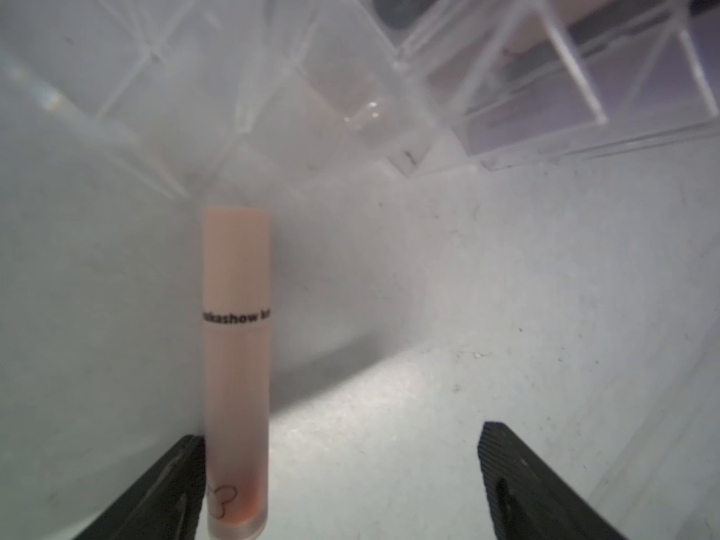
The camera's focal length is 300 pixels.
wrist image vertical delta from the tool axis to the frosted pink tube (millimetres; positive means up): +46
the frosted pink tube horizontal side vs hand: left
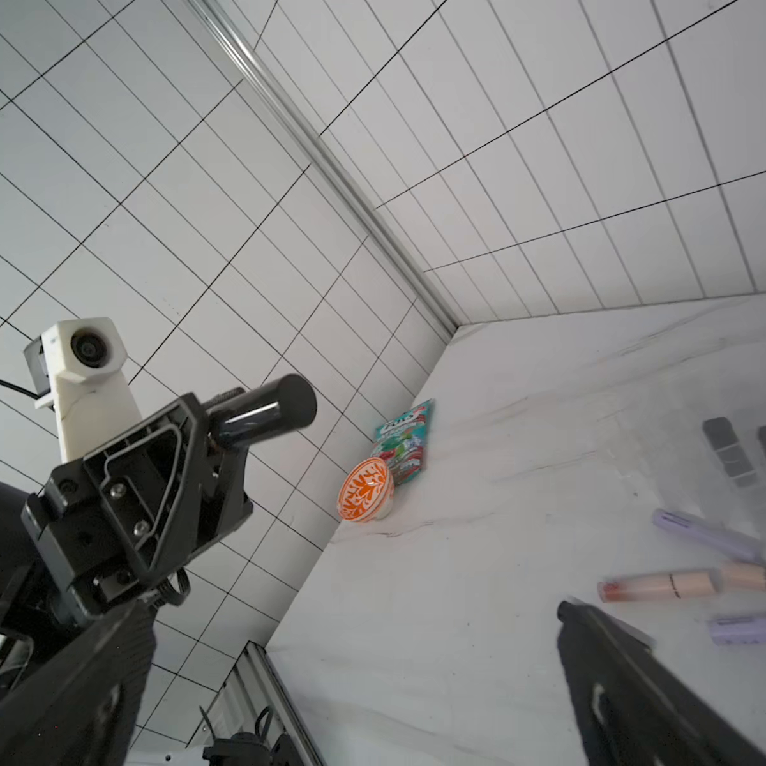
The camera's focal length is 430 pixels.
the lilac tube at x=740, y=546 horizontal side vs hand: right
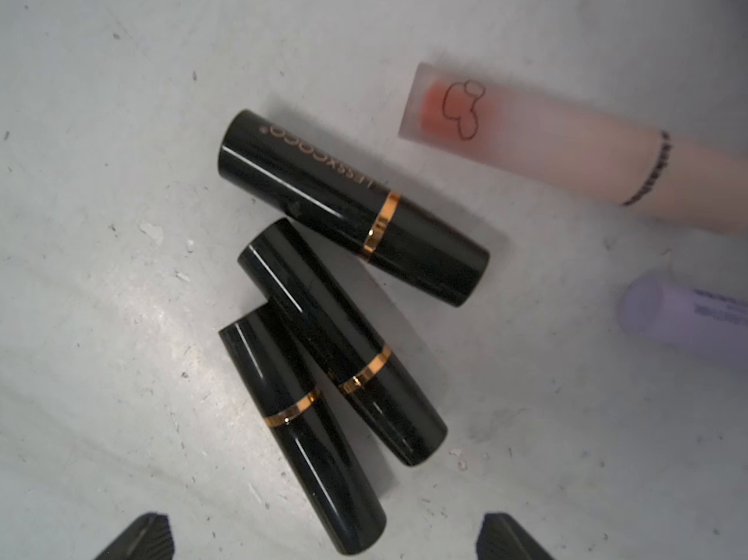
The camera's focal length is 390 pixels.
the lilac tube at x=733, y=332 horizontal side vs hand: right
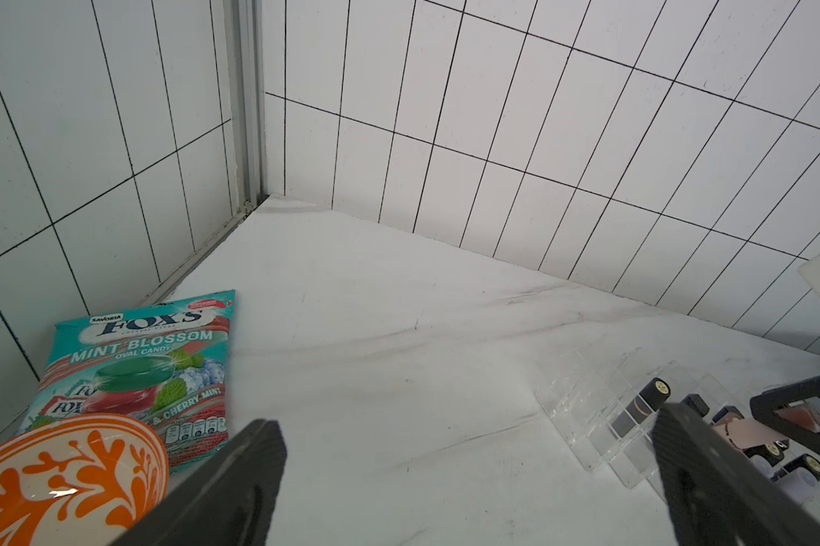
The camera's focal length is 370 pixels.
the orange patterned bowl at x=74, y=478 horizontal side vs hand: left
